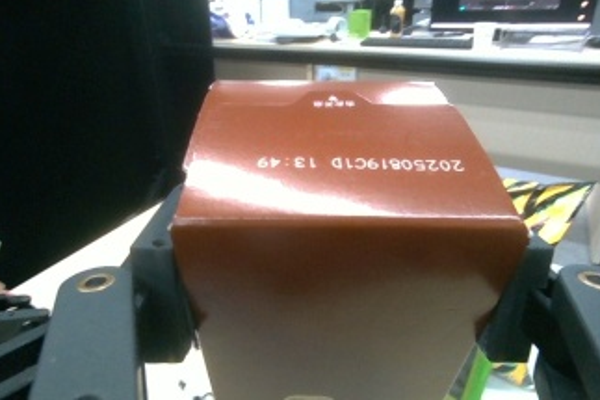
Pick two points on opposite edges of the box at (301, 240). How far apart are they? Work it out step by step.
Physical size ≈ 5.8 cm
Edge pixels: (173, 240), (526, 240)
Size in pixels = 526 - 173 = 353 px
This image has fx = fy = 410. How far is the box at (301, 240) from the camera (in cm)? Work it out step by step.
Distance = focal length · physical size / size in pixels = 410 · 5.8 / 353 = 6.7 cm
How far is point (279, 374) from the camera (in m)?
0.091
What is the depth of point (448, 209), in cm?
6.6
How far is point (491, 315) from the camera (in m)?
0.078
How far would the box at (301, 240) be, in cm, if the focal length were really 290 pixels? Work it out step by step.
Distance = focal length · physical size / size in pixels = 290 · 5.8 / 353 = 4.8 cm
